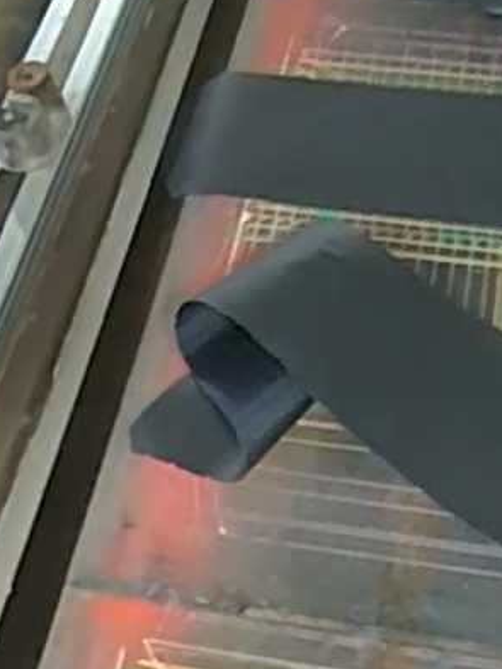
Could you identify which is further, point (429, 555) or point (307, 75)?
point (307, 75)

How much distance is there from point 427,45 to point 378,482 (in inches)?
11.62

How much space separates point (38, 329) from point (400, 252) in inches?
8.20

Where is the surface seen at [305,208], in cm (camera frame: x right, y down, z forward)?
(3.3, -7.5, 59.2)

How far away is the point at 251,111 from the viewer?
2.068ft

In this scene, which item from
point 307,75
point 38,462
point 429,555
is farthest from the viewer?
point 307,75

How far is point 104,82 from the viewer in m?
0.636

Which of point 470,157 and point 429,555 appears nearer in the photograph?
point 429,555

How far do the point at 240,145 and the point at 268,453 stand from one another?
203 mm

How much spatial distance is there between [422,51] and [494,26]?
0.162 feet

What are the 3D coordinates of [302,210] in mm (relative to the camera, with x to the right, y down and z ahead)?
(31, -74, 592)

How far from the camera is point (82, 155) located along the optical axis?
0.623 m

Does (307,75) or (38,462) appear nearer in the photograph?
(38,462)

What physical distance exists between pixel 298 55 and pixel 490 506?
1.049 ft

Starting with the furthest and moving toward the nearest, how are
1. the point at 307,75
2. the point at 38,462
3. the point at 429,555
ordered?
the point at 307,75 > the point at 38,462 > the point at 429,555

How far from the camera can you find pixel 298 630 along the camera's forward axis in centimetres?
48.2

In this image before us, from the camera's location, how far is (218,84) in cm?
65.5

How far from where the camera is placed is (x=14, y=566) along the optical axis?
54.0cm

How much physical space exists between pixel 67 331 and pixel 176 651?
7.60 inches

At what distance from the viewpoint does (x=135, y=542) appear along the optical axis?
516mm

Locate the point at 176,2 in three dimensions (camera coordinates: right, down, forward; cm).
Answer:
(-5.1, -22.7, 68.6)

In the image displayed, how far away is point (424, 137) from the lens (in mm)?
602

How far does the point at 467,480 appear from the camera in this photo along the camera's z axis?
0.506m
